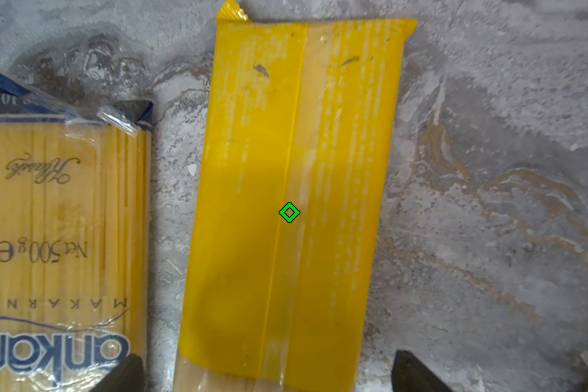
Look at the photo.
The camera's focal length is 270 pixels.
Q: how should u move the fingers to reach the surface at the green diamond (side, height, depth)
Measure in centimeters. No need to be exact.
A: right 1 cm, up 4 cm, forward 4 cm
